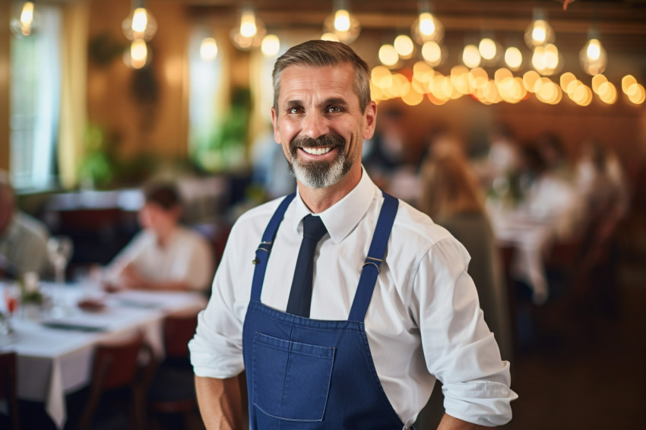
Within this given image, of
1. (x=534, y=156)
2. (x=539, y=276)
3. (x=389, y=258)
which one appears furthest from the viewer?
(x=534, y=156)

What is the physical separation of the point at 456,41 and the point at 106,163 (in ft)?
26.7

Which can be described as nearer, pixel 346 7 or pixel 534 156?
pixel 346 7

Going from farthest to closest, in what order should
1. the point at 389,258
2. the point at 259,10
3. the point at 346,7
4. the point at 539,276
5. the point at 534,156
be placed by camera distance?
1. the point at 259,10
2. the point at 534,156
3. the point at 539,276
4. the point at 346,7
5. the point at 389,258

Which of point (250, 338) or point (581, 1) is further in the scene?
point (581, 1)

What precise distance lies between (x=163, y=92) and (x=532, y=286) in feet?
25.4

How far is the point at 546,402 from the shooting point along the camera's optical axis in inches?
191

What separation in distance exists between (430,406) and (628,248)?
953 cm

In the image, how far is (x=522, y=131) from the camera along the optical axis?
17.0m

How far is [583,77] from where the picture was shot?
16.5m

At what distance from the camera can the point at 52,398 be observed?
2965 mm

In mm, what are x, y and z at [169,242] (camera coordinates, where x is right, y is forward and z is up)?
(-978, 4477, -177)

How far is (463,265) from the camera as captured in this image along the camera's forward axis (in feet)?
5.19

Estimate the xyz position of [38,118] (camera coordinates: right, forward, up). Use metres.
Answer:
(-3.65, 8.98, 1.23)

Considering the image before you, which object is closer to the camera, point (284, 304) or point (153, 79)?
point (284, 304)

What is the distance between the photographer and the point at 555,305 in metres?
7.18

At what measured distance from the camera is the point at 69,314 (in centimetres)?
372

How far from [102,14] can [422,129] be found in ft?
31.0

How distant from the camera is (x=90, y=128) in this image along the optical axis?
9281 mm

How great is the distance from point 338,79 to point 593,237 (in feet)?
19.2

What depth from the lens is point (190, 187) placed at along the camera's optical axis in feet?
36.2

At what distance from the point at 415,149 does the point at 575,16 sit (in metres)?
9.20

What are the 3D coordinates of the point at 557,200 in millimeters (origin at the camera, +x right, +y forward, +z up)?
(2601, 7777, 164)
